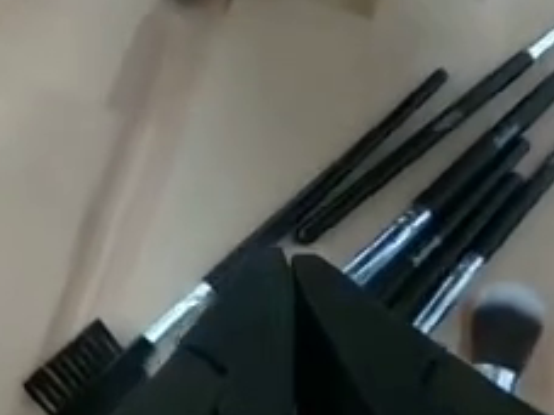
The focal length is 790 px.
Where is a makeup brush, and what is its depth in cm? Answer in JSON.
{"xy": [506, 309], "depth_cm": 21.1}
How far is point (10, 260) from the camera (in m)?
0.19
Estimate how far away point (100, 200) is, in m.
0.20
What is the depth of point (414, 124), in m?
0.23
